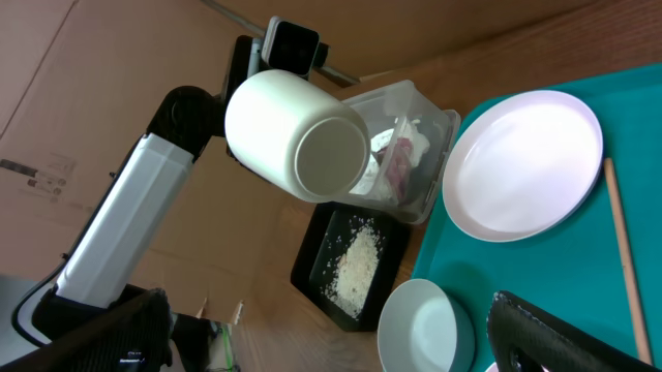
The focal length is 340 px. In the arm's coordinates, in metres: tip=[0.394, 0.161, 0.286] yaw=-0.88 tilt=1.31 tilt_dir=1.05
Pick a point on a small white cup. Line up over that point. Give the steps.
Small white cup: pixel (295, 130)
Where the gripper would land: below the image
Gap right in the image ≈ -0.025 m
Gap up in the image ≈ 0.097 m
Image right, in the arm's axes = (cos(yaw), sin(yaw)) = (cos(-0.88), sin(-0.88)) = (0.637, -0.771)
Image up, in the arm's axes = (-sin(yaw), cos(yaw)) = (0.771, 0.637)
Move = gap right × image right + gap up × image up = -0.025 × (0.637, -0.771) + 0.097 × (0.771, 0.637) = (0.059, 0.081) m
New position = tip + move = (0.394, 0.161) + (0.059, 0.081) = (0.453, 0.242) m
Distance to move = √(0.059² + 0.081²) = 0.100 m
Lined up already (within 0.02 m)? 0.100 ≥ 0.02, so no
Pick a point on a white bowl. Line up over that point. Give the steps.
White bowl: pixel (426, 329)
Where the gripper would land: below the image
Gap right in the image ≈ -0.195 m
Gap up in the image ≈ 0.097 m
Image right, in the arm's axes = (cos(yaw), sin(yaw)) = (cos(-0.88), sin(-0.88)) = (0.637, -0.771)
Image up, in the arm's axes = (-sin(yaw), cos(yaw)) = (0.771, 0.637)
Move = gap right × image right + gap up × image up = -0.195 × (0.637, -0.771) + 0.097 × (0.771, 0.637) = (-0.049, 0.212) m
New position = tip + move = (0.394, 0.161) + (-0.049, 0.212) = (0.345, 0.373) m
Distance to move = √((-0.049)² + 0.212²) = 0.218 m
Lined up already (within 0.02 m)? 0.218 ≥ 0.02, so no
